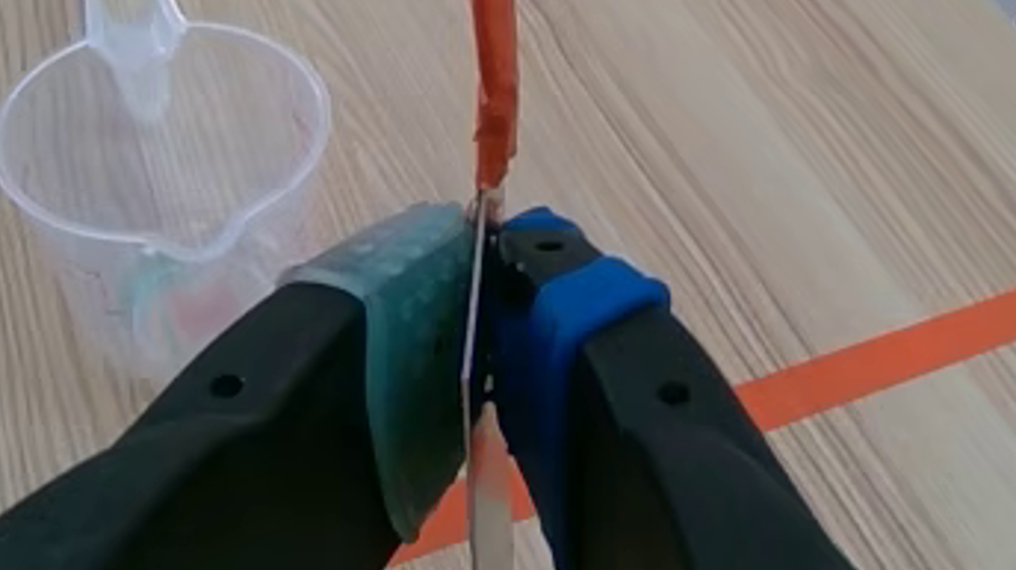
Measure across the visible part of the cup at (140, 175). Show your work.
True size ~ 9.3 cm
Endpoints: (51, 259), (280, 45)
Apparent size = sqrt((280 - 51)**2 + (259 - 45)**2) = 313 px
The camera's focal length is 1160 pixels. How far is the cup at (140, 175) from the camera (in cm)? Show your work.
Depth = focal length * true size / apparent size = 1160 * 9.3 / 313 = 34.5 cm
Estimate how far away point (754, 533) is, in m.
0.07
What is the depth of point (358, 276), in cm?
10.2
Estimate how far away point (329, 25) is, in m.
0.50
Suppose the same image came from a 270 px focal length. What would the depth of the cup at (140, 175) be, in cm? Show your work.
Depth = focal length * true size / apparent size = 270 * 9.3 / 313 = 8.0 cm
